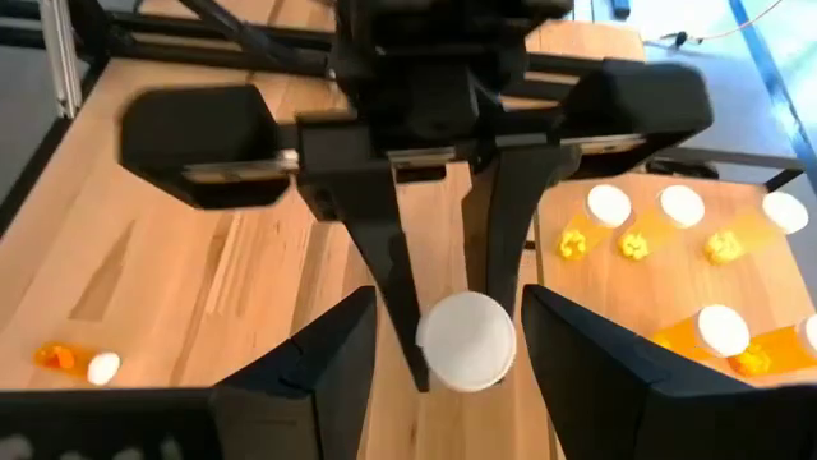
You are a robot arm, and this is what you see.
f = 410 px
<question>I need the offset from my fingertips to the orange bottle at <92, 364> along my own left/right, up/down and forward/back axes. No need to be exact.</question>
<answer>29 centimetres left, 18 centimetres down and 20 centimetres forward</answer>
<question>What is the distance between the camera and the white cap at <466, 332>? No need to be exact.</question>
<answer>12 centimetres</answer>
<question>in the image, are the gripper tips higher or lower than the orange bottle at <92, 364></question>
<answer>higher</answer>
